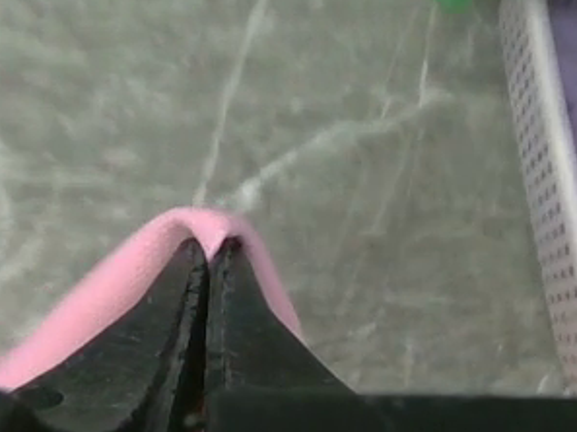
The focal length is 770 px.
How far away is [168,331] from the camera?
0.319ft

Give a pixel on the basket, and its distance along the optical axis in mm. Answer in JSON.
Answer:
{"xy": [548, 191], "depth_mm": 438}

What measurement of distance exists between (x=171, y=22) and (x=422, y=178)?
18.5 centimetres

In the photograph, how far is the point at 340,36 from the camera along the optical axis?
1.633 ft

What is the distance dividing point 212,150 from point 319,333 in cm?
12.4

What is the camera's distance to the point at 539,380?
1.487 feet

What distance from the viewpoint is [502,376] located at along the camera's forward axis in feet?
1.475

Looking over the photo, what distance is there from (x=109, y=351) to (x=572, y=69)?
42.5cm

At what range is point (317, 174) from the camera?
0.465 m

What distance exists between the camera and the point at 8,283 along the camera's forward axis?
41.1 centimetres

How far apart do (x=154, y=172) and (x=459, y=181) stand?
0.188 m

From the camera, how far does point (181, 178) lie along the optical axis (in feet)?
1.470

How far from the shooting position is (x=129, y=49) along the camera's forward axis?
1.530ft

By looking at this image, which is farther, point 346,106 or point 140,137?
point 346,106

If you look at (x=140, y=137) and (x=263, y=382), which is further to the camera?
(x=140, y=137)

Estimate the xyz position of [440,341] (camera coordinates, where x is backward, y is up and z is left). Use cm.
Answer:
(-44.9, -7.1, -8.6)

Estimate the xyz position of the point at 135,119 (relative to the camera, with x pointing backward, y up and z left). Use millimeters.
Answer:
(-453, 58, 93)

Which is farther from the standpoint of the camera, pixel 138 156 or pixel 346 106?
pixel 346 106
